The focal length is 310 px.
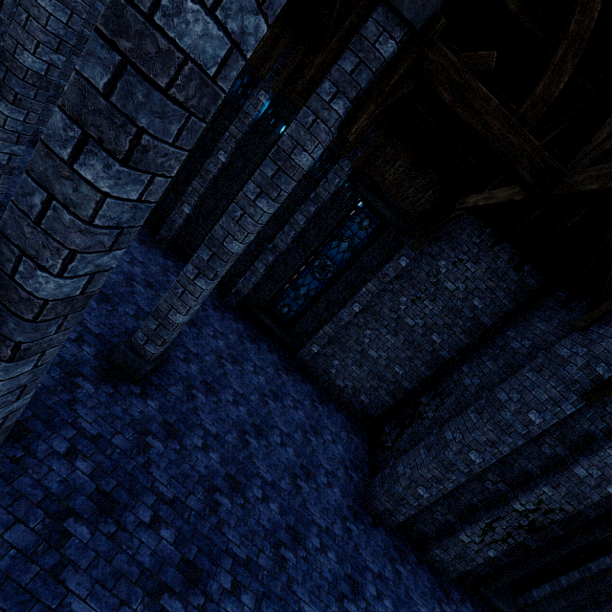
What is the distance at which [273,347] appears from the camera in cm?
1036

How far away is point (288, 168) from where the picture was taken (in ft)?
14.2

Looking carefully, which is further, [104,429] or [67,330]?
[104,429]

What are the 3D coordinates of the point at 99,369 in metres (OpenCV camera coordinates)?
(-3.64, 1.12, 5.41)

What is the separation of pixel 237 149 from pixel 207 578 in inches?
385

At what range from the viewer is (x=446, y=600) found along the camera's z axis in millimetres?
7211

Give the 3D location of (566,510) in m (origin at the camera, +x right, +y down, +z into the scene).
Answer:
(5.69, 4.46, 6.68)

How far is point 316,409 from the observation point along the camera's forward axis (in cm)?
938

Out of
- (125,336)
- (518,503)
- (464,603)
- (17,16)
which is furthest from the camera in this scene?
(464,603)

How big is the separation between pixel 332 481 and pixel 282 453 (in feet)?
5.13

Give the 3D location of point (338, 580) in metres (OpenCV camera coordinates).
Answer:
(0.61, 5.05, 5.62)

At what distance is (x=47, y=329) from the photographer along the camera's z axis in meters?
2.12

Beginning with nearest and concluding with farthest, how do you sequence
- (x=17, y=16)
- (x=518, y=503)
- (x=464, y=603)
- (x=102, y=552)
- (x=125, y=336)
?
1. (x=102, y=552)
2. (x=17, y=16)
3. (x=125, y=336)
4. (x=518, y=503)
5. (x=464, y=603)

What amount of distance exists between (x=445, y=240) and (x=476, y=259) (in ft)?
3.45

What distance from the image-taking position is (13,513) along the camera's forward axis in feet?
11.2

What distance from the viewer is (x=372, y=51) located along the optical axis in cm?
381

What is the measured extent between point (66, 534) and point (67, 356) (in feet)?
8.87

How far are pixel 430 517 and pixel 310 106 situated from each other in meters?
9.23

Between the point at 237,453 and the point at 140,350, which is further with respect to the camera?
the point at 237,453

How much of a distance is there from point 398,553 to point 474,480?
2500 millimetres

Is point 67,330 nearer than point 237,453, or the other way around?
point 67,330

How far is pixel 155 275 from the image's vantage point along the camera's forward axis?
28.3ft

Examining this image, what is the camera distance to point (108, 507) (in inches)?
160
